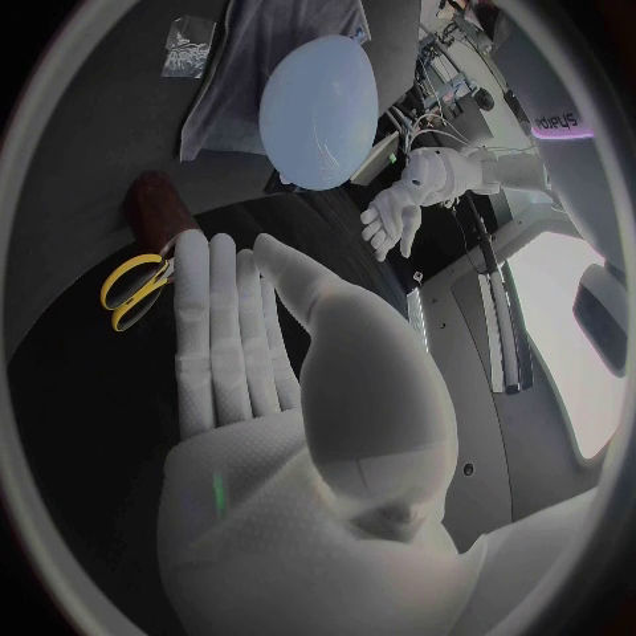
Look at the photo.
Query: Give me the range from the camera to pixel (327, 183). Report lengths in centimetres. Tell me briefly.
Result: Pixel (327, 183) has a depth from the camera of 24.0 cm.
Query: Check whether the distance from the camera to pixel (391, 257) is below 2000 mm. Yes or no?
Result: no
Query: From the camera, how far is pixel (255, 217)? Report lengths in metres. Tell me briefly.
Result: In this image, the depth of pixel (255, 217) is roughly 0.896 m.
